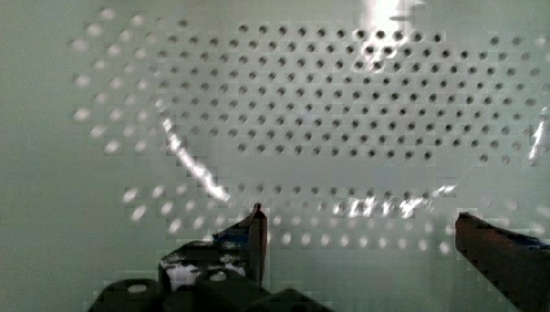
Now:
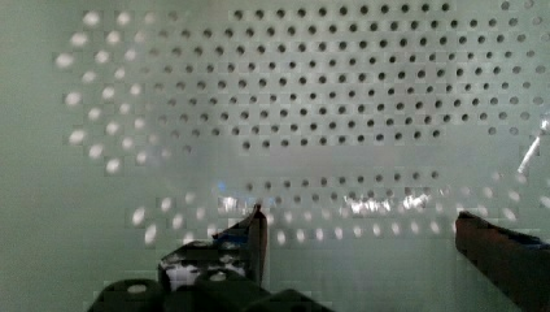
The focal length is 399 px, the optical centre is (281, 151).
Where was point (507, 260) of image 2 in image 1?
on the gripper
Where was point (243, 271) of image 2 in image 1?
on the gripper
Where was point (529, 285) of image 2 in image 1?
on the gripper
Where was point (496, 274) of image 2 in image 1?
on the gripper
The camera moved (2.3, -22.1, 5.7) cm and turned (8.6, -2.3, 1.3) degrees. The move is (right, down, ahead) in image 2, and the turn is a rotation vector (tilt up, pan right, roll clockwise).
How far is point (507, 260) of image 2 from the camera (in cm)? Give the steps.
Match in image 1: it moves with the camera, so can't triangulate
Estimated depth ≈ 13.5 cm
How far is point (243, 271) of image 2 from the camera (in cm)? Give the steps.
Match in image 1: it moves with the camera, so can't triangulate
Estimated depth ≈ 11.0 cm
